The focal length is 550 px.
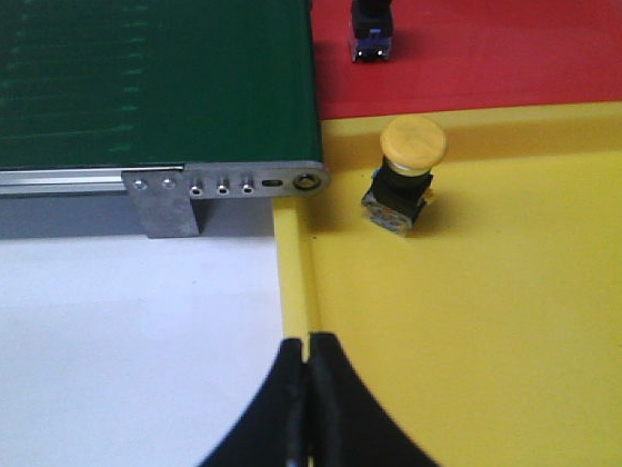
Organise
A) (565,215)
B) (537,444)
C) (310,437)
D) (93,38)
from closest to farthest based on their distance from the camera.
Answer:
(310,437), (537,444), (93,38), (565,215)

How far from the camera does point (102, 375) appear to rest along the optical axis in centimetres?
30.8

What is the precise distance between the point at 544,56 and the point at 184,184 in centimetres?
32.8

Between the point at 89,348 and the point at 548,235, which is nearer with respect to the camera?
the point at 89,348

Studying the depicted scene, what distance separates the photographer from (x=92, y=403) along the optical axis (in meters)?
0.300

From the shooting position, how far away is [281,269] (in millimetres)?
311

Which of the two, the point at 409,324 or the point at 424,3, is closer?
the point at 409,324

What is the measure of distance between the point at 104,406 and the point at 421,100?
1.009ft

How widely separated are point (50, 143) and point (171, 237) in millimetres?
92

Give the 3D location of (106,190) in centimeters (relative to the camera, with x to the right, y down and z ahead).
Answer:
(-11.6, -2.4, 30.9)

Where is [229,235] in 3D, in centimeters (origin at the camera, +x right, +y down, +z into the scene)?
(-5.4, 0.1, 35.9)

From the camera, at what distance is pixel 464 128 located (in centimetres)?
37.6

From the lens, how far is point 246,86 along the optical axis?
332 millimetres

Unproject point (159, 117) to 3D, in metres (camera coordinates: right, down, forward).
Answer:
(-0.088, -0.067, 0.316)

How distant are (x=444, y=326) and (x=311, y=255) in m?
0.092

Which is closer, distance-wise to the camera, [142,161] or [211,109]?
[142,161]

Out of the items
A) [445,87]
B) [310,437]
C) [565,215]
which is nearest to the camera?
[310,437]

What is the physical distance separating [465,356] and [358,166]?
0.147 metres

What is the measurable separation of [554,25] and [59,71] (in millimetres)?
402

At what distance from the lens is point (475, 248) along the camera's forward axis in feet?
1.172

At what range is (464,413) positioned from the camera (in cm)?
30.2

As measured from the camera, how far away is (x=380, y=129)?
371 millimetres

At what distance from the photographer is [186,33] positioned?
0.353 meters
